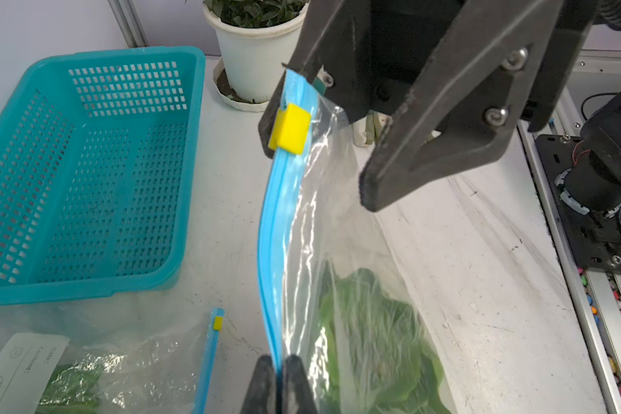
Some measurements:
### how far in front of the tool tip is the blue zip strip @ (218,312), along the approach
22.4 cm

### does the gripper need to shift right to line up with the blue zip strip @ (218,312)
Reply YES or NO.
NO

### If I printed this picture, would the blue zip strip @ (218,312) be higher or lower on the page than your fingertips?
higher

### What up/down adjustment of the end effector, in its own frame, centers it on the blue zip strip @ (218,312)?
21.2 cm down

